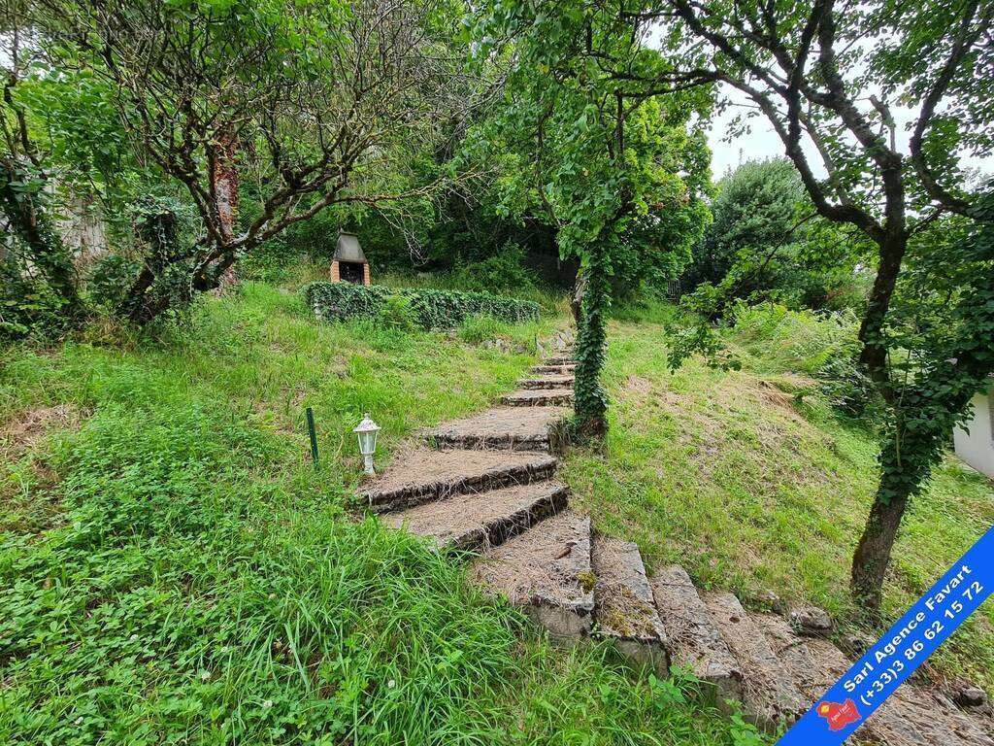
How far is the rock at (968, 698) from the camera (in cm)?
254.1
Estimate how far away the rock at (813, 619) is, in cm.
278.3
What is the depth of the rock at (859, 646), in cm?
272.3
